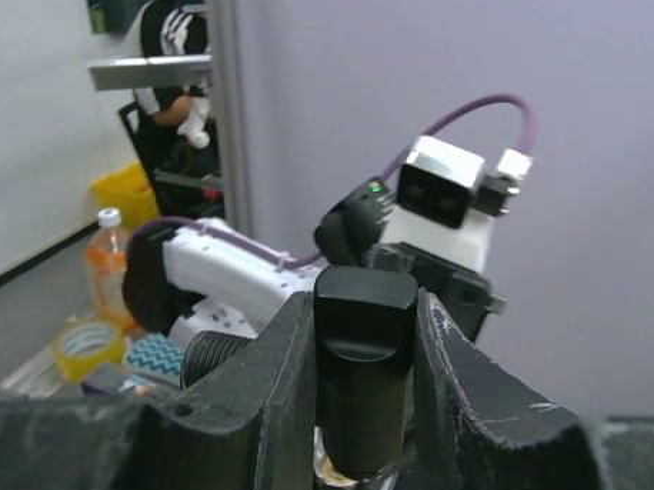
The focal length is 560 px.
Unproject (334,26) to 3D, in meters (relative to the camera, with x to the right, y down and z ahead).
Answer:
(0.010, -0.265, 0.677)

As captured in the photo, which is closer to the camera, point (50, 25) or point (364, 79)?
point (364, 79)

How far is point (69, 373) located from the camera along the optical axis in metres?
0.865

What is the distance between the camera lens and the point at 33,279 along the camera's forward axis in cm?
263.6

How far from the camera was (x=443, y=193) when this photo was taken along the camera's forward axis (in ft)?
0.956

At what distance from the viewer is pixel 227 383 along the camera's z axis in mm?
87

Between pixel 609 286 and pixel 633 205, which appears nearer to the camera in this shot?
pixel 633 205

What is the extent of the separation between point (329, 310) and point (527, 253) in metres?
0.632

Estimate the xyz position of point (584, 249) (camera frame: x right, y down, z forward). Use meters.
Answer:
(0.321, 0.006, 0.675)

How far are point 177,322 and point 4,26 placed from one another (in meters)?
2.257

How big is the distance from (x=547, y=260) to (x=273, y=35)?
1.488 feet

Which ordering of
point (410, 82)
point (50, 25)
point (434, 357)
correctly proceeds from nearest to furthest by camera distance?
point (434, 357)
point (410, 82)
point (50, 25)

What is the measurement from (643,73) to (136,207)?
2653mm

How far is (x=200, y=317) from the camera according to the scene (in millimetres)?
572

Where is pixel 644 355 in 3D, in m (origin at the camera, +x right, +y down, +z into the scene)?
(0.416, 0.145, 0.704)

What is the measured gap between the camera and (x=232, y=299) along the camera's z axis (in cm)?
51.7

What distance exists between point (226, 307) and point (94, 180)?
2.556 meters

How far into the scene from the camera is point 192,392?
0.278ft

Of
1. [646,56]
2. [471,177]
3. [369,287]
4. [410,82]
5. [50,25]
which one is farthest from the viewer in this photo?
[50,25]

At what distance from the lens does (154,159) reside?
5.711 ft

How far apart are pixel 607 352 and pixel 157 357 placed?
64.3 cm

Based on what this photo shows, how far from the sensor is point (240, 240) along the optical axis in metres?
0.523

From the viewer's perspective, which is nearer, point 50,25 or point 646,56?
point 646,56
